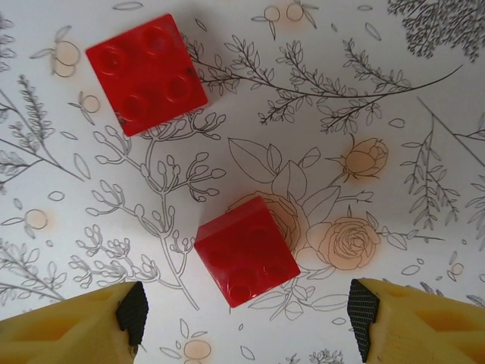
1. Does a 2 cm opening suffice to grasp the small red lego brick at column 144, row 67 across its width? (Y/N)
N
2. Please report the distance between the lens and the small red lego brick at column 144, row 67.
9.7 cm from the camera.
